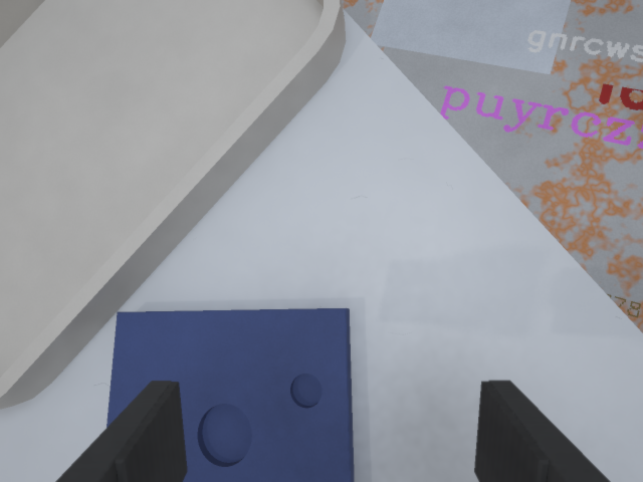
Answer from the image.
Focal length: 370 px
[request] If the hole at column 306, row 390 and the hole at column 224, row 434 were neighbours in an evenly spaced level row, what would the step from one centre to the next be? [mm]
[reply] 39 mm
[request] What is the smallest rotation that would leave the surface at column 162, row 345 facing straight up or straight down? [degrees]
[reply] 0 deg
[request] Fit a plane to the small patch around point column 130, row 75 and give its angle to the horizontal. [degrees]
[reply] 0 deg
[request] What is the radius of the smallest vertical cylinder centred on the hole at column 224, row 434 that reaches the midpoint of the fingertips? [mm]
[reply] 61 mm
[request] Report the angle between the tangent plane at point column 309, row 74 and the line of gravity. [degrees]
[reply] 0 deg
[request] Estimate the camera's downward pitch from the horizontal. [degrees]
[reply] 75 deg
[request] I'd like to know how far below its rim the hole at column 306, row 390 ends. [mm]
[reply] 4 mm
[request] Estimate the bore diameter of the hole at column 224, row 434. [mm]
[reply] 24 mm
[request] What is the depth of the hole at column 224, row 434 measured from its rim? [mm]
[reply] 4 mm
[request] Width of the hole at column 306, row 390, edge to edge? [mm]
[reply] 13 mm
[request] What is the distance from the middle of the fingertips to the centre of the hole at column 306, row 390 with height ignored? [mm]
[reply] 22 mm
